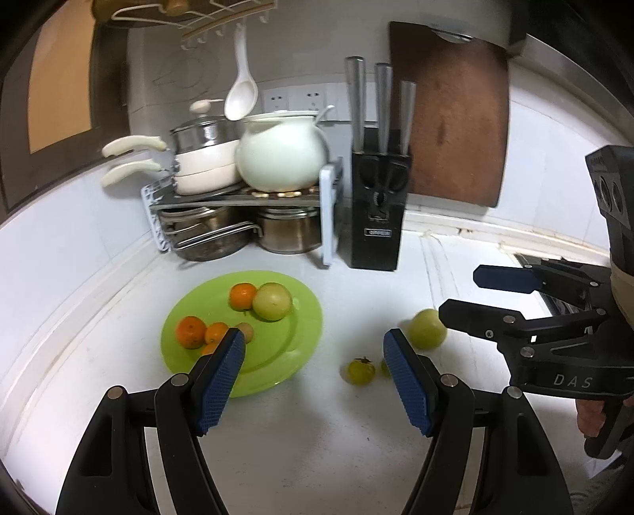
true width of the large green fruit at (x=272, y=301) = 0.047 meters
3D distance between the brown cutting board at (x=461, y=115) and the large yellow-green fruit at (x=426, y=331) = 0.423 meters
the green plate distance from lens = 0.281 meters
